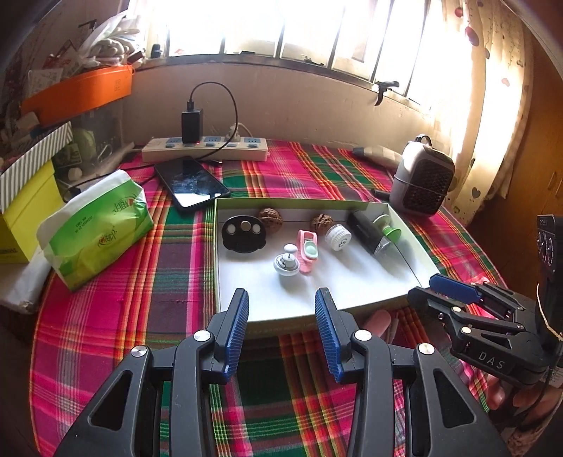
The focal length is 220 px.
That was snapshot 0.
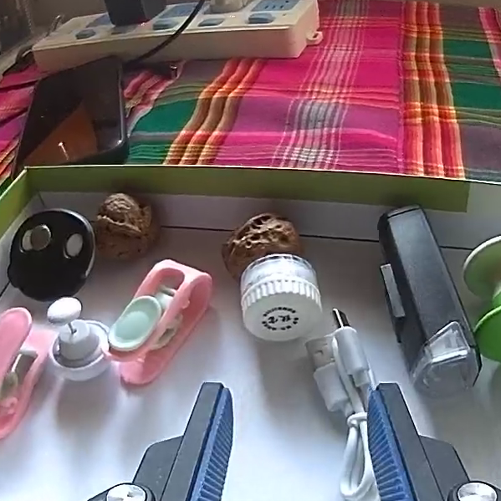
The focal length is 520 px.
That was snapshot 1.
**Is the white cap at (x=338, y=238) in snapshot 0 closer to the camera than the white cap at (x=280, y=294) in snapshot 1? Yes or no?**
No.

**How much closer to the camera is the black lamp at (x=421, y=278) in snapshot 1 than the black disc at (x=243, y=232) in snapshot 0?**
5.8 cm.

